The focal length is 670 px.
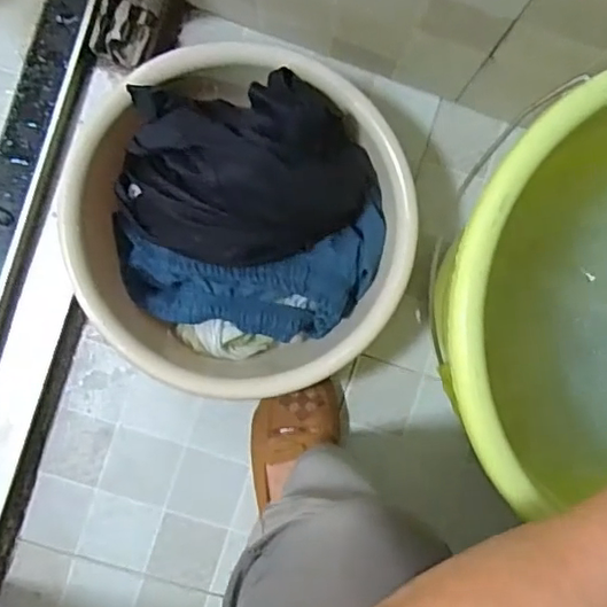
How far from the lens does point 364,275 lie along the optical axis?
0.658 meters

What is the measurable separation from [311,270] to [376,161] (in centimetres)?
12.1

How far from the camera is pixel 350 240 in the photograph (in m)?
0.650

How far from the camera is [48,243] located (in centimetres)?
69.5

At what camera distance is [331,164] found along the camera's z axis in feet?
2.015

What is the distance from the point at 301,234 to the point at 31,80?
0.327 metres

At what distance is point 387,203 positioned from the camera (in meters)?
0.652

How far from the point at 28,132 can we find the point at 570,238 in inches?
21.46

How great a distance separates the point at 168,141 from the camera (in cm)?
58.9

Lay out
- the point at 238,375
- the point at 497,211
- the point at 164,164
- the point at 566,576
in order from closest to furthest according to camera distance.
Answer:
the point at 566,576 < the point at 497,211 < the point at 164,164 < the point at 238,375

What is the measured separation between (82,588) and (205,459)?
0.192 metres

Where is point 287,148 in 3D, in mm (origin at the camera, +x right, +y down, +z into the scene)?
(-13, -135, 588)

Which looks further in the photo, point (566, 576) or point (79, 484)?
point (79, 484)

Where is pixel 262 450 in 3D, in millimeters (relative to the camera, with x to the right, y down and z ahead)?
(-43, 156, 703)

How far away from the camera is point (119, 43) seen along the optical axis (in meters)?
0.685

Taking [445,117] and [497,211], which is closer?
[497,211]

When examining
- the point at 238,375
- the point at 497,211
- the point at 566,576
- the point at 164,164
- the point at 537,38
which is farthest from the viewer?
the point at 238,375

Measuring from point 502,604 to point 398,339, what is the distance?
49.5cm

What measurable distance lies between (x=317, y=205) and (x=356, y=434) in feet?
0.866

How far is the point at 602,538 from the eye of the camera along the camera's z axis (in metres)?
0.254

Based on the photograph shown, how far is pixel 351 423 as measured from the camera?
73.3 cm

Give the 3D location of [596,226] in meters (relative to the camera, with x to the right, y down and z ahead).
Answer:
(0.261, -0.069, 0.581)

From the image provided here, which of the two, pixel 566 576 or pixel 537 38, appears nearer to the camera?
pixel 566 576
